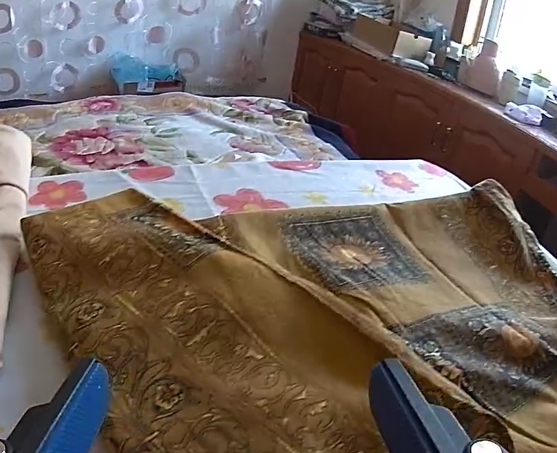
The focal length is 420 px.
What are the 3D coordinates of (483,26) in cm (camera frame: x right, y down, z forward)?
(99.7, -96.5, 171.0)

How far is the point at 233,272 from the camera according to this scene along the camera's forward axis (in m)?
0.254

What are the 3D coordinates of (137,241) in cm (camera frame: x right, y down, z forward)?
(-9.0, 0.9, 26.3)

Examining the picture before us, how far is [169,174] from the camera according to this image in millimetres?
404

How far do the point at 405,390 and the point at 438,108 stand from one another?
1.631 m

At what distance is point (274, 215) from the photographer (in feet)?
1.135

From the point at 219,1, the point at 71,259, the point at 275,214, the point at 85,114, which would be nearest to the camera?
the point at 71,259

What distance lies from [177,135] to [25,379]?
1.032 meters

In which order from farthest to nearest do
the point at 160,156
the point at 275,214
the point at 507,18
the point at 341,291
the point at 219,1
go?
the point at 219,1 → the point at 507,18 → the point at 160,156 → the point at 275,214 → the point at 341,291

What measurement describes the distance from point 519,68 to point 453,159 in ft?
1.900

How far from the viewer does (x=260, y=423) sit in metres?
0.184

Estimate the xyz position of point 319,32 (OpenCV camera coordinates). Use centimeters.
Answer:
(23.5, -104.9, 212.8)

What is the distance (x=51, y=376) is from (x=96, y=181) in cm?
21.8

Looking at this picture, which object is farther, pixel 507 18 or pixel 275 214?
pixel 507 18

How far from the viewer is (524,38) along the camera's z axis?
5.045ft

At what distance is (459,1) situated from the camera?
1.722 m

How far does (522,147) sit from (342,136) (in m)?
0.621

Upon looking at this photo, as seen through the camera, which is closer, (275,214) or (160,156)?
(275,214)

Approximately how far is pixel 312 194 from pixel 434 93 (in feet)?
4.407

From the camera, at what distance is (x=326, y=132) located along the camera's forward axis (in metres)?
1.409

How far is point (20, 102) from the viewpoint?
3.936 feet

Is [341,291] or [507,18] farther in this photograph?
[507,18]

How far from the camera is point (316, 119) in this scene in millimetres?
1451
